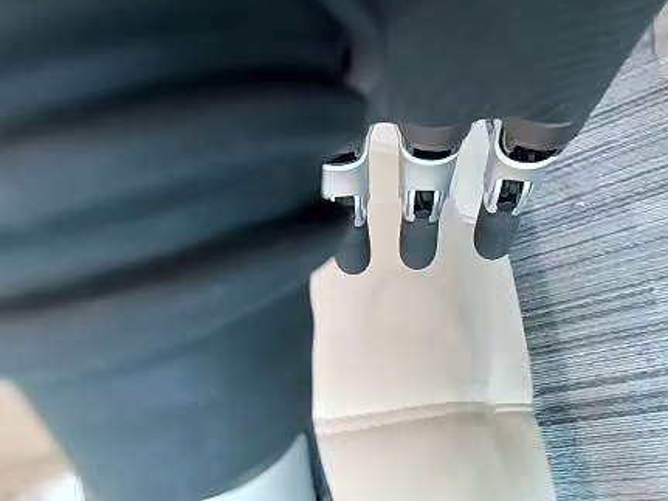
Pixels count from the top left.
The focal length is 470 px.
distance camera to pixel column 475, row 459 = 28.8 centimeters
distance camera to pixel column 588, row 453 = 50.4 centimeters
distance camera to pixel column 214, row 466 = 6.6 centimeters
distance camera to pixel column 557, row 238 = 56.8 centimeters
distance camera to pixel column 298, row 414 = 7.1 centimeters
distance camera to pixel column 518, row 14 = 6.1 centimeters
